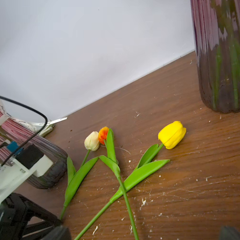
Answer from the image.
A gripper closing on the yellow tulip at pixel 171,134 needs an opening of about 4 cm.
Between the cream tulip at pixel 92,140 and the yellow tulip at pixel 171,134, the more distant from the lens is the cream tulip.
